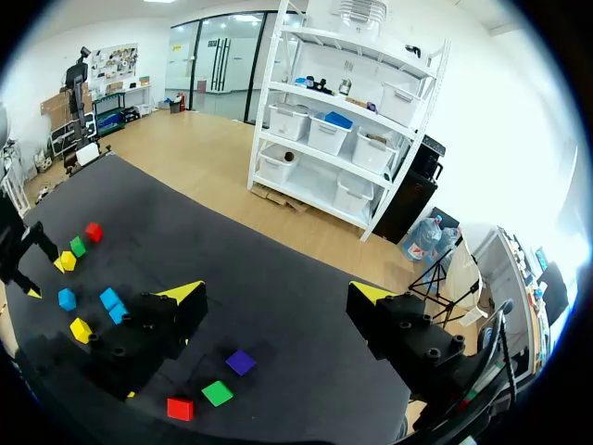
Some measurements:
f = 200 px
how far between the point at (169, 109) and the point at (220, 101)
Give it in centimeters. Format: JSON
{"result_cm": 128.6}
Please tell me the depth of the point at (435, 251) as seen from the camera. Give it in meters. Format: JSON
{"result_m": 1.352}
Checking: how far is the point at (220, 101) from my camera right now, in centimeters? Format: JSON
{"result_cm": 305.3}
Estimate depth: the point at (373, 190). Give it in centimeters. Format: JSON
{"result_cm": 152.1}
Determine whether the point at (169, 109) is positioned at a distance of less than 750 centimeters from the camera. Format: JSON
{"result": true}
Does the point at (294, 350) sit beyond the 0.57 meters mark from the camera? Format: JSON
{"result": false}
